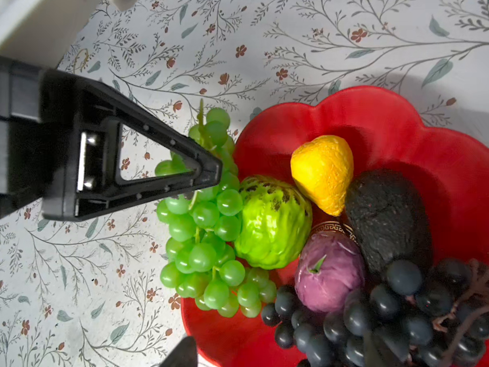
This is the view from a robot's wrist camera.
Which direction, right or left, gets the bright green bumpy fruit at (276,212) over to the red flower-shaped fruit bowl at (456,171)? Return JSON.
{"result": "right"}

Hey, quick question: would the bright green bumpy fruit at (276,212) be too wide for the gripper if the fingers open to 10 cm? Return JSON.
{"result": false}

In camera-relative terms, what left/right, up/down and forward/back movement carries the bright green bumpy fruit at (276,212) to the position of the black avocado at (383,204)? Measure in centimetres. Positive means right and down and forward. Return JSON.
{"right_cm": 7.5, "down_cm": -0.6, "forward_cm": -1.3}

